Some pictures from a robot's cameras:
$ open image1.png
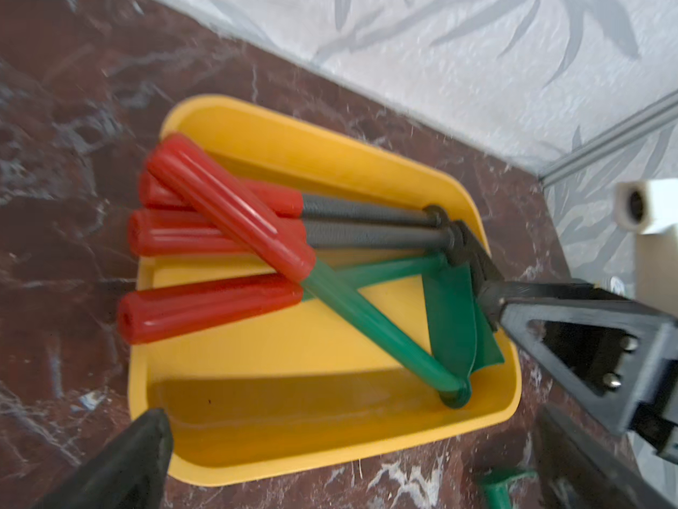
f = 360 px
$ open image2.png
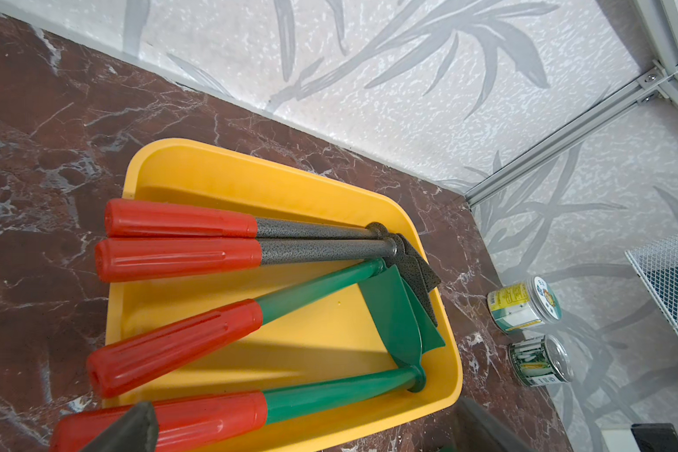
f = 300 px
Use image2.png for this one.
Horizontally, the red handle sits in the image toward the left.
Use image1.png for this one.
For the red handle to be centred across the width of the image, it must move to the right.
